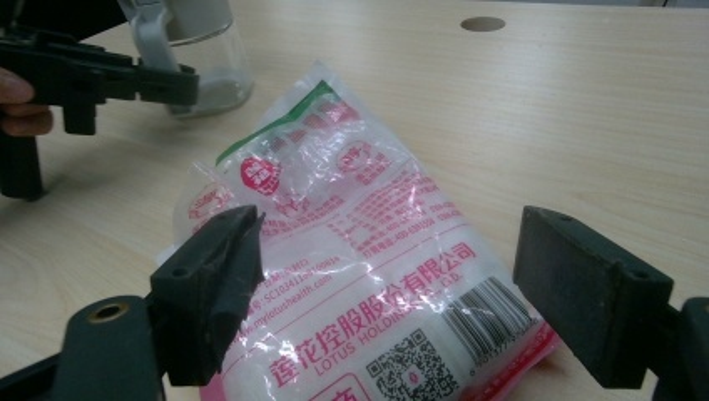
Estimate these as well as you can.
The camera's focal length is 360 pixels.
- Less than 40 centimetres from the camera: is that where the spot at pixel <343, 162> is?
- Yep.
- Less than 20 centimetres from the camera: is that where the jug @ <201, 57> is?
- Nope.
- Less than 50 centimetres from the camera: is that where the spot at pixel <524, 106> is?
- Yep.
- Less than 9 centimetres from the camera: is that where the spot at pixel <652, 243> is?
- Nope.
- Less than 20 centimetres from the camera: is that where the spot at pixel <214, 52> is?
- Nope.
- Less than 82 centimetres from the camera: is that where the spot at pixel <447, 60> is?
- Yep.
